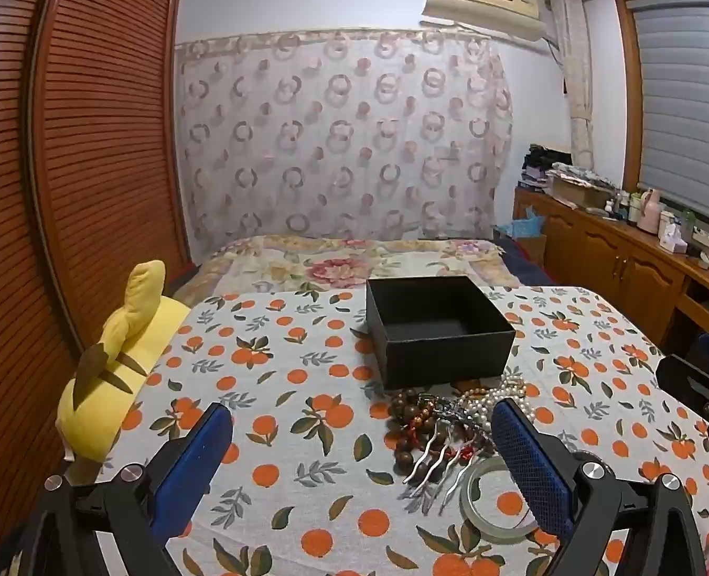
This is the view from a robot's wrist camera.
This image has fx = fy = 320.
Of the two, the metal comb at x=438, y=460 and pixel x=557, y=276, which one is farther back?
pixel x=557, y=276
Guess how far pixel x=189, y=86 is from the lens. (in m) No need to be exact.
approximately 1.69 meters
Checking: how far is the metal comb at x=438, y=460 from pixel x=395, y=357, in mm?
approximately 98 millimeters
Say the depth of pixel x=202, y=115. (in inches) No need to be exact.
approximately 71 inches
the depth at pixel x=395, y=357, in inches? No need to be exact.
approximately 11 inches
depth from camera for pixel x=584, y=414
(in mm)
approximately 242 millimeters
